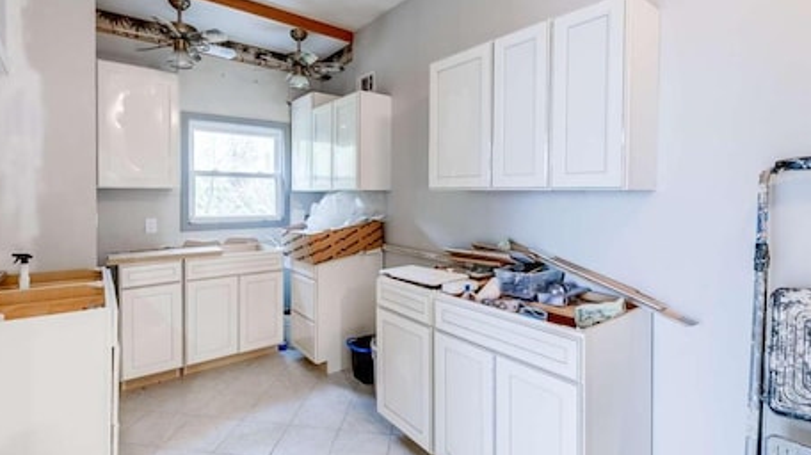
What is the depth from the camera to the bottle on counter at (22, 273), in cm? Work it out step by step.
Opposite edges: (19, 251), (27, 289)
Real size parallel to the image plane ≈ 19.7 cm
Size in the image = √((27 − 19)² + (289 − 251)²) = 39 px
Focal length ≈ 400 px
Depth = focal length × real size ÷ size in the image = 400 × 19.7 ÷ 39 = 202.1 cm
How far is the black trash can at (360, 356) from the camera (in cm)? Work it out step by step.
Opposite edges: (364, 334), (364, 385)
Real size parallel to the image plane ≈ 35.9 cm
Size in the image = 385 − 334 = 51 px
Depth = focal length × real size ÷ size in the image = 400 × 35.9 ÷ 51 = 281.6 cm
